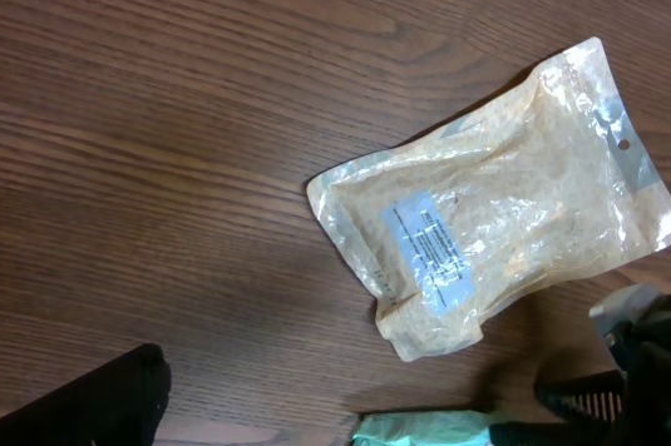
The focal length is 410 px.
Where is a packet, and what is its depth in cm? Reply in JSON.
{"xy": [488, 212], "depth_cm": 26.2}
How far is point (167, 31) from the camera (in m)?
0.241
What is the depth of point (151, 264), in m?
0.247
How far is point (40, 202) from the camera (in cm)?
23.2
